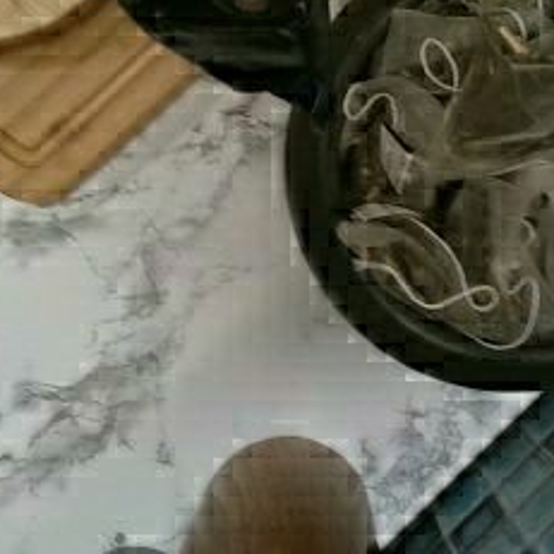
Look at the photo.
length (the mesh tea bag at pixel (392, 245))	5.2 cm.
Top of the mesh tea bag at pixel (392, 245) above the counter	16.0 cm.
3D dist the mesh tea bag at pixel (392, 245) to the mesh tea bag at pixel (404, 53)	6.2 cm.
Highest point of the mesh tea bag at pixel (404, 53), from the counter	15.0 cm.
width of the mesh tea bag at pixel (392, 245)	2.3 cm.
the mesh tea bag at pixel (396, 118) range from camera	23.8 cm.
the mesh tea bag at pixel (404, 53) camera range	23.8 cm.
